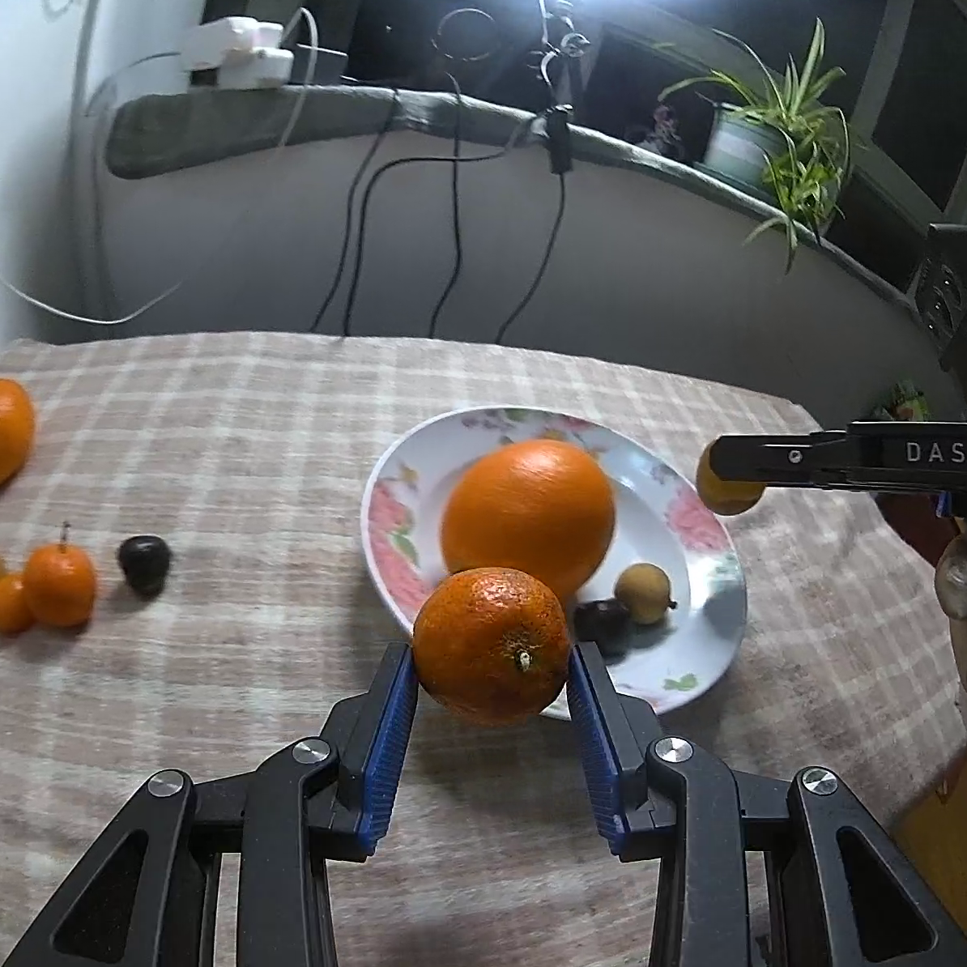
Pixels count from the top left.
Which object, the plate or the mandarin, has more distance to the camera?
the plate
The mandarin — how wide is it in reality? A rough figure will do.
approx. 36 millimetres
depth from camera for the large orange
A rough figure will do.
approx. 175 millimetres
